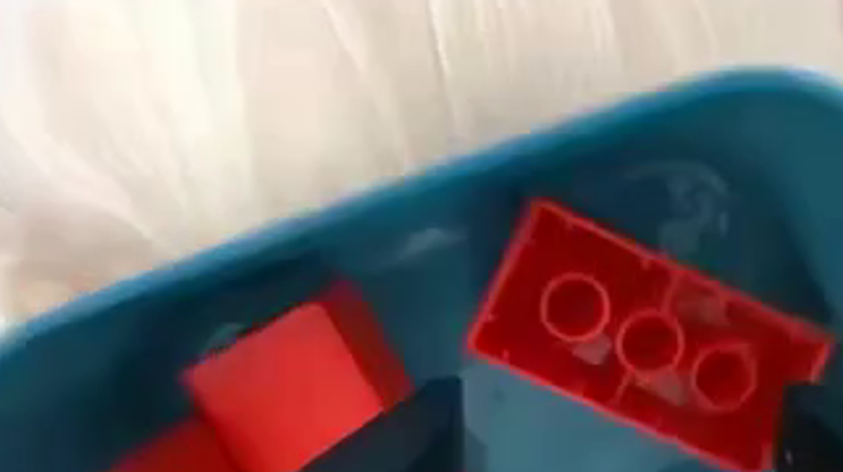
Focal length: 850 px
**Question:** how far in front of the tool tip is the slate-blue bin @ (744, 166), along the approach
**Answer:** Approximately 4.3 in.

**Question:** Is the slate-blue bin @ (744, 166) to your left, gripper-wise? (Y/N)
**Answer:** N

